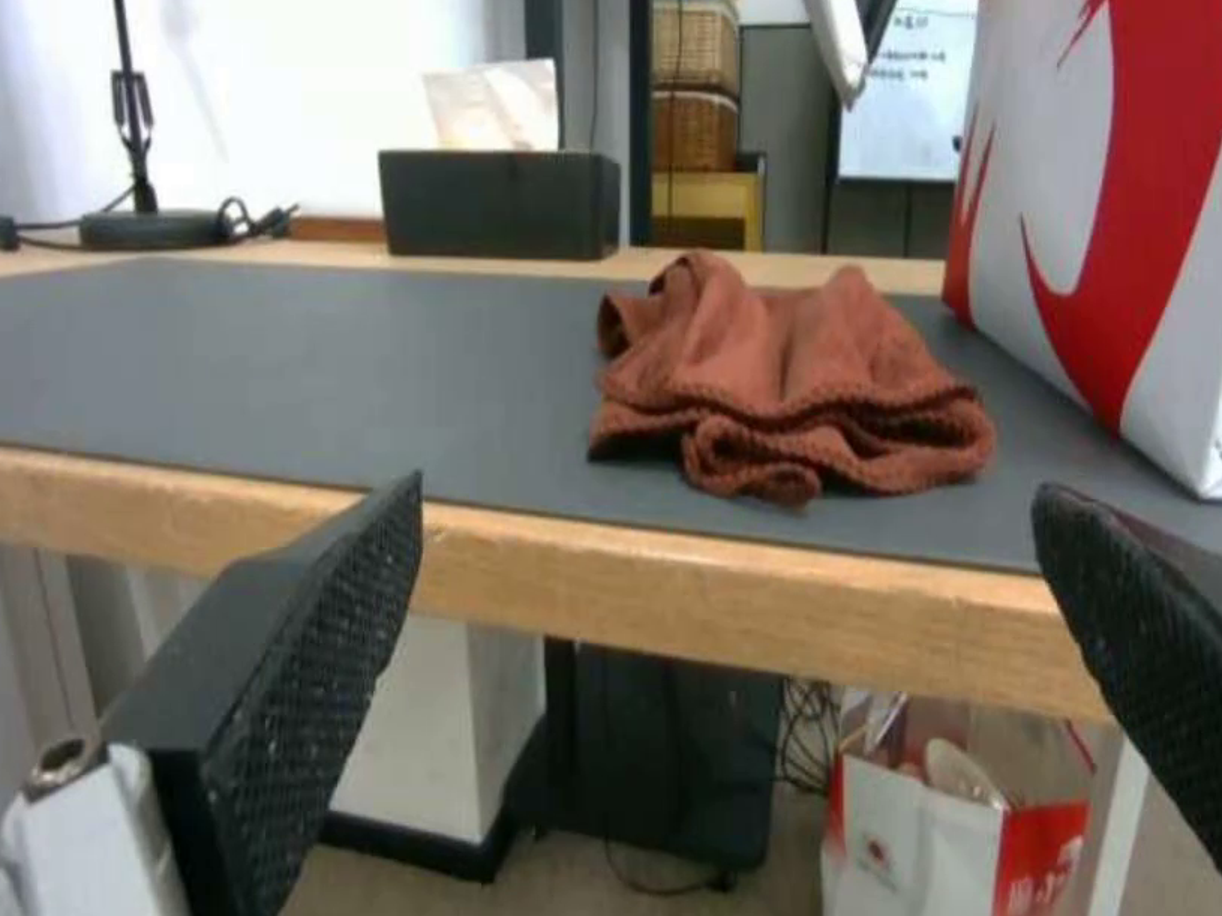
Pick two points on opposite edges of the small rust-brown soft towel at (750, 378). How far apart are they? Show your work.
Physical size ≈ 12.2 cm
Endpoints: (608, 364), (978, 401)
Size in pixels = √((978 - 608)² + (401 - 364)²) = 372 px
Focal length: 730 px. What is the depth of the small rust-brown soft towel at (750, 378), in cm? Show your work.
Depth = focal length × physical size / size in pixels = 730 × 12.2 / 372 = 23.9 cm
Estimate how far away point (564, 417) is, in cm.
27.3
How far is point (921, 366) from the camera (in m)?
0.230
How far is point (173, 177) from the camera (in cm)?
98.7
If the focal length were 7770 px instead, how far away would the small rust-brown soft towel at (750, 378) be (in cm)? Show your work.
Depth = focal length × physical size / size in pixels = 7770 × 12.2 / 372 = 254.8 cm
